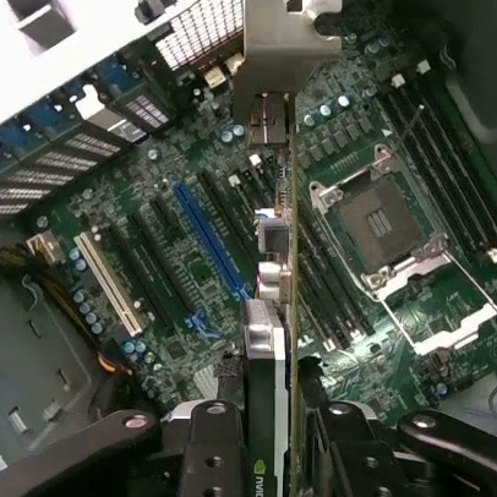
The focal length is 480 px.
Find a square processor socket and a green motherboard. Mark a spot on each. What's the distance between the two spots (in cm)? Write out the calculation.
Square processor socket: pixel (381, 225), depth ≈ 36.0 cm
Green motherboard: pixel (179, 197), depth ≈ 35.9 cm
Offset across the image ≈ 15.2 cm
Depth offset = 36.0 - 35.9 = 0.1 cm
Distance = sqrt(offset across the image^2 + depth offset^2) = sqrt(15.2^2 + 0.1^2) = 15.2 cm
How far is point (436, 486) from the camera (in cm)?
9.4
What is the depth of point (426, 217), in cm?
35.9
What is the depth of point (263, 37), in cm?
11.7
